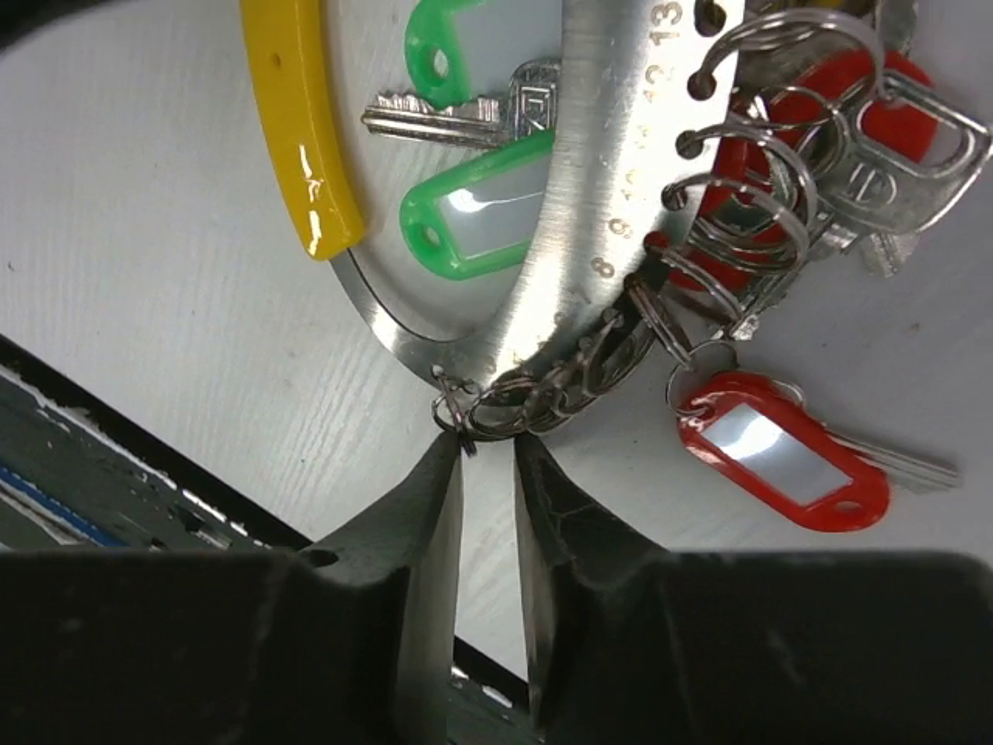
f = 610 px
**Does moving the red-headed key at (750, 433) a short way to the right in the image take it farther from the yellow segment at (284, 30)?
1) yes 2) no**
1)

**If this camera image were flipped horizontally once, which side of the yellow segment would the small silver key at (487, 123) be on: left or right?
1) left 2) right**
1)

**If x-coordinates increased from the right edge toward the left edge, would the red-headed key at (750, 433) have a lower x-coordinate than the small silver key at (487, 123)?
1) no 2) yes**
2)

**If you slide a card upward over the picture from the bottom, which of the yellow segment or the red-headed key at (750, 433) disappears sooner?
1) the red-headed key 2) the yellow segment**
1)

